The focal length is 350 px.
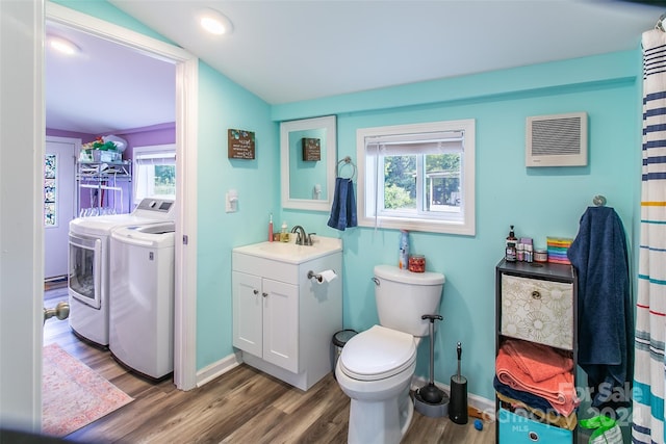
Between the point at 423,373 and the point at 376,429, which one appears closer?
the point at 376,429

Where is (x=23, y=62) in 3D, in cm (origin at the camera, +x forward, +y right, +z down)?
(47, -41, -21)

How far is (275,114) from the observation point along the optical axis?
9.00 ft

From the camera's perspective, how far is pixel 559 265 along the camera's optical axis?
172 centimetres

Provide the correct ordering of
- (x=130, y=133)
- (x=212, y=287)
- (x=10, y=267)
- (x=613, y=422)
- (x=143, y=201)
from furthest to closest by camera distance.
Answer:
(x=130, y=133), (x=143, y=201), (x=212, y=287), (x=613, y=422), (x=10, y=267)

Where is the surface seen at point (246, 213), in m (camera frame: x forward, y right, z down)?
(2.61, -0.64, -0.06)

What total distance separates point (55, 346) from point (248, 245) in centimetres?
179

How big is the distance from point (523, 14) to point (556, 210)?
0.94 metres

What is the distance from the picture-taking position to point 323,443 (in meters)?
1.80

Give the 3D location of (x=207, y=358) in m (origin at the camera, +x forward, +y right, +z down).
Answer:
(2.38, -0.85, 0.92)

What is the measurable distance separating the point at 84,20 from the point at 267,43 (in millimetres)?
888

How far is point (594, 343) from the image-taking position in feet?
5.02

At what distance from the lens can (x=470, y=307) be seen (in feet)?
6.75

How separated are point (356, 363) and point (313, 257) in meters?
0.76

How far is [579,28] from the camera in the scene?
148 cm

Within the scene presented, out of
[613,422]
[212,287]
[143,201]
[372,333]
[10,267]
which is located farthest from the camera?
[143,201]

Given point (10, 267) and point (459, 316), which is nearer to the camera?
point (10, 267)

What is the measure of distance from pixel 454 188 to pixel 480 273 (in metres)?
0.55

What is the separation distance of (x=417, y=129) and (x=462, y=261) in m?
0.85

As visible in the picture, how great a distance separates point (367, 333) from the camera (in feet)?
6.66

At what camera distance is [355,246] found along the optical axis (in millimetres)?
2508

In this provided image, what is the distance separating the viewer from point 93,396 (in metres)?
2.18

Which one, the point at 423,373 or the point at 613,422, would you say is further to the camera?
the point at 423,373
